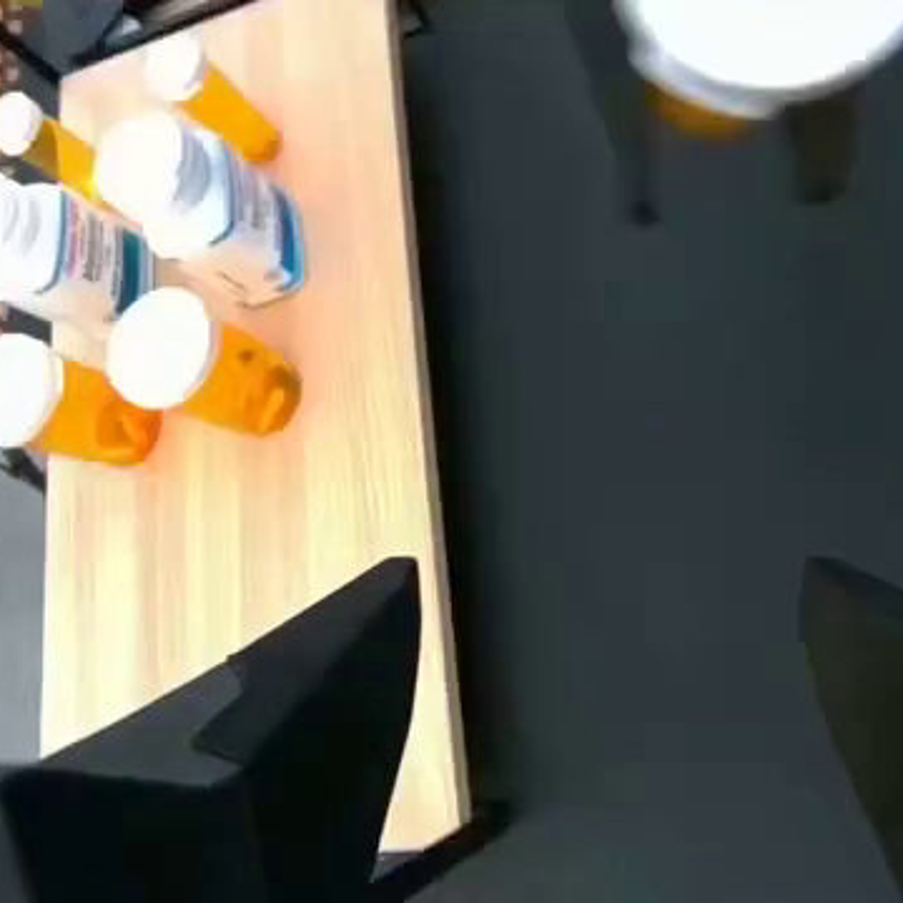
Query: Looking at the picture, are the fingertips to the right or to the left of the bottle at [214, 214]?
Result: Right
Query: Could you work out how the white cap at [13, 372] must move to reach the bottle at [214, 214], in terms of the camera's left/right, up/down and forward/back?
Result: Right 3 inches, up 2 inches and back 0 inches
